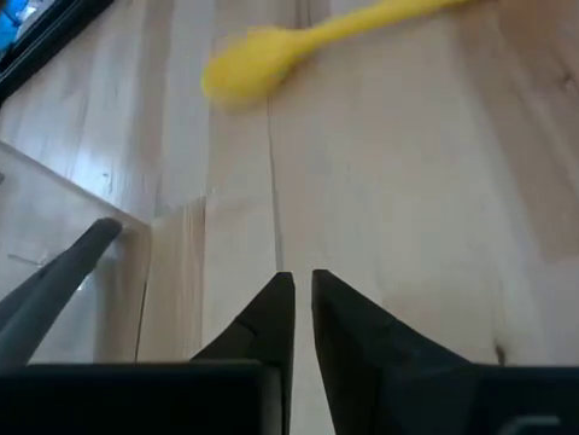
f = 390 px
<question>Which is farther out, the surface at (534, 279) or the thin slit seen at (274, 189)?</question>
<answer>The thin slit seen at (274, 189).</answer>
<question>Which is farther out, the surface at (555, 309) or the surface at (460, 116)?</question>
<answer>The surface at (460, 116).</answer>
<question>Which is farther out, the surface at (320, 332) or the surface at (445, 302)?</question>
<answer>The surface at (445, 302).</answer>
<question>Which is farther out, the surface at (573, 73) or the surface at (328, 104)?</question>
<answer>The surface at (328, 104).</answer>
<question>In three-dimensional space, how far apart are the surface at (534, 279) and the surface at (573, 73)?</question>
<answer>7.3 centimetres.</answer>
